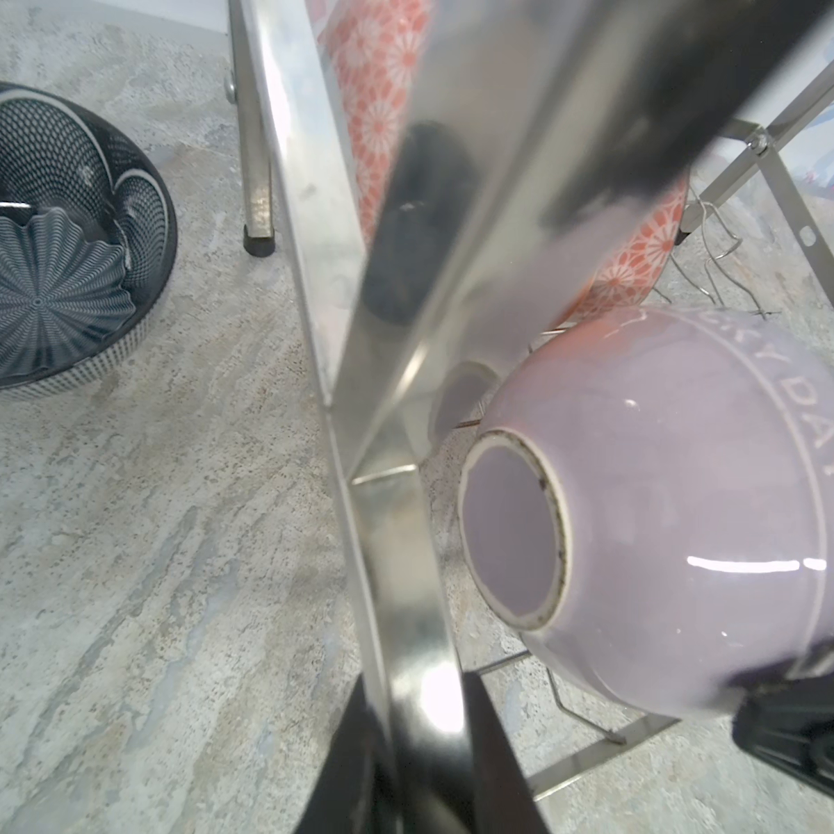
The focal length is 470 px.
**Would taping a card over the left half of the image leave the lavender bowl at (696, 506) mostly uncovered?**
yes

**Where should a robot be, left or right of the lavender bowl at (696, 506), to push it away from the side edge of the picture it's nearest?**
right

